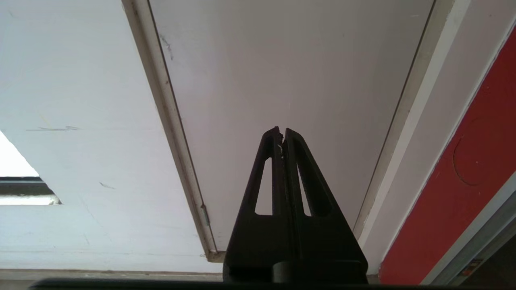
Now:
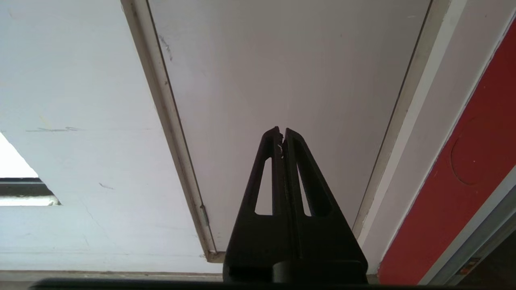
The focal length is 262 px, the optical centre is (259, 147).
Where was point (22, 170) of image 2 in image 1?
[22, 169]
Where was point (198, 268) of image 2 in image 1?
[199, 268]
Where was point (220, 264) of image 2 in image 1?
[220, 264]
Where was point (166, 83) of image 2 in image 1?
[167, 82]
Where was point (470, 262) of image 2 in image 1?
[472, 263]
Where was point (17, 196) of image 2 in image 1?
[18, 195]
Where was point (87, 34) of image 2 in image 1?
[87, 32]
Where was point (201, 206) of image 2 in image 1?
[202, 206]
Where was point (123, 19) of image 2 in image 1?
[123, 17]
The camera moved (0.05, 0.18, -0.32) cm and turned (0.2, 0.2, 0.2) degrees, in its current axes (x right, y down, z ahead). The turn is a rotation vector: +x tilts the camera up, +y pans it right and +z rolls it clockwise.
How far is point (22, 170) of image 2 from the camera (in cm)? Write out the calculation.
Same point in image 1: (22, 169)
Lens distortion: small
With the camera's turn undone = (22, 169) rotated by (-0.2, -0.2, -0.2) degrees = (20, 171)
Disparity in x = 20 - 22 = -2 px, too small to triangulate
Depth ≈ 81.8 cm
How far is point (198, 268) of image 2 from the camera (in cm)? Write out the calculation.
Same point in image 1: (199, 268)
Lens distortion: small
With the camera's turn undone = (199, 268) rotated by (-0.2, -0.2, -0.2) degrees = (198, 269)
Disparity in y = 269 - 268 = 1 px, too small to triangulate
Depth ≈ 104.8 cm
